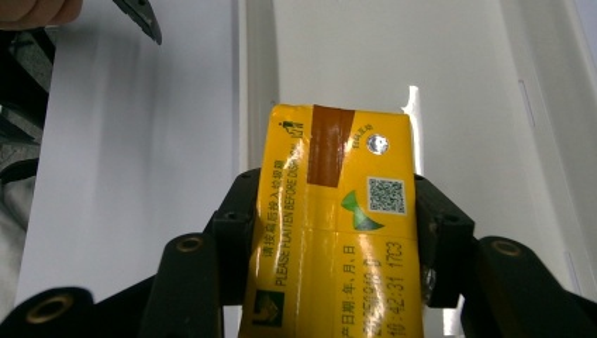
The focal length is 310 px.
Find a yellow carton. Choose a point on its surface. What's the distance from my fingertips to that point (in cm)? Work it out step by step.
Where the fingertips would meet: at (322, 186), depth ~ 11.2 cm
Yellow carton: at (334, 285), depth ~ 7.0 cm
Ahead = object depth - fingertip depth = 7.0 - 11.2 = -4.2 cm
Right of the fingertips ~ -0.1 cm
Down from the fingertips ~ 2.0 cm
Straight-line distance = sqrt(ahead**2 + right**2 + down**2) = sqrt((-4.2)**2 + (-0.1)**2 + 2.0**2) = 4.7 cm
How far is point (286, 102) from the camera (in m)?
0.226
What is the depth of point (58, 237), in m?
0.216
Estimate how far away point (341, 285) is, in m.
0.070
